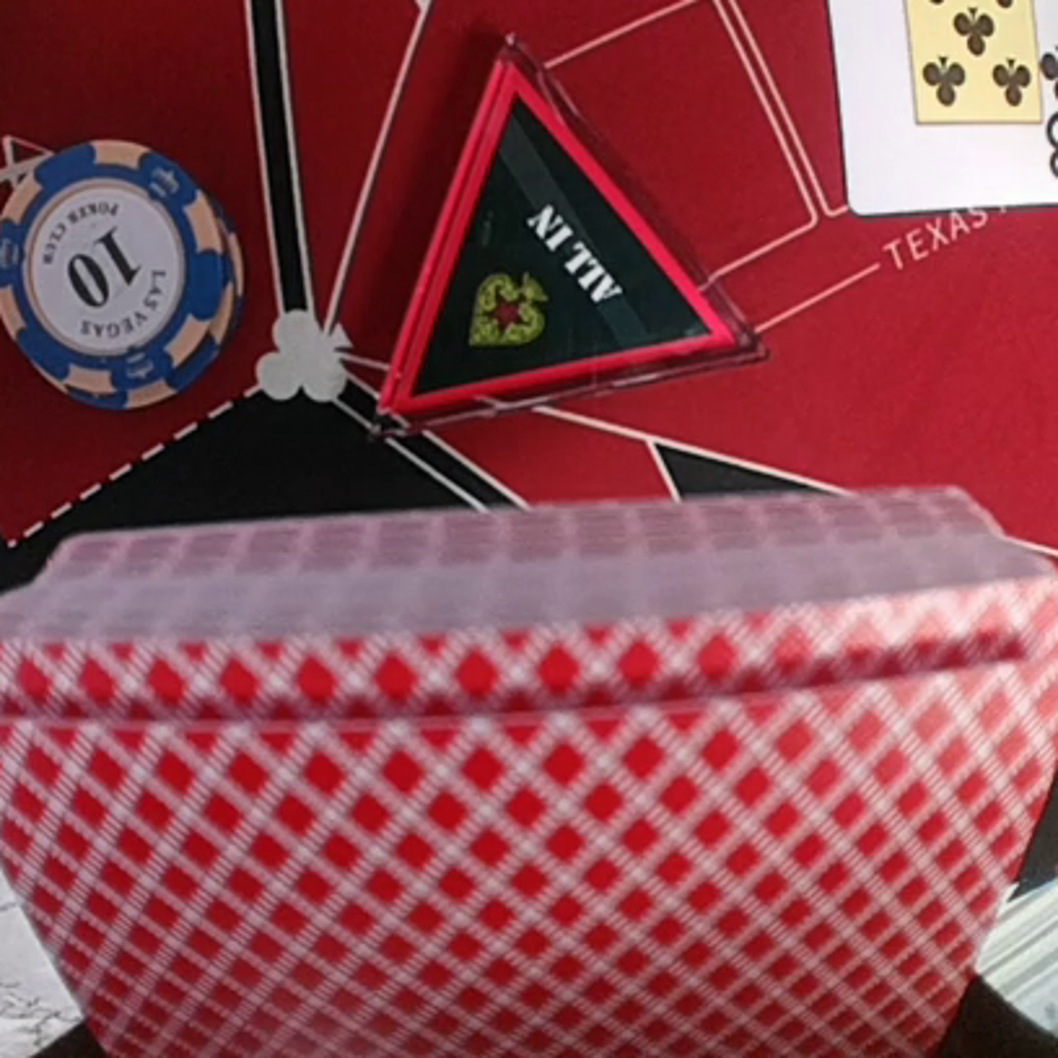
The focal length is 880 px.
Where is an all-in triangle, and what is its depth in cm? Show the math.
Position in the image: (553, 291)
Endpoints: (379, 404), (630, 199)
Span in pixels = √((630 - 379)² + (404 - 199)²) = 324 px
Real span ≈ 5.4 cm
Distance = focal length × real span / span in pixels = 880 × 5.4 / 324 = 14.7 cm
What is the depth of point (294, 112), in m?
0.13
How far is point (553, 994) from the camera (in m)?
0.05
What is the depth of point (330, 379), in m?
0.15
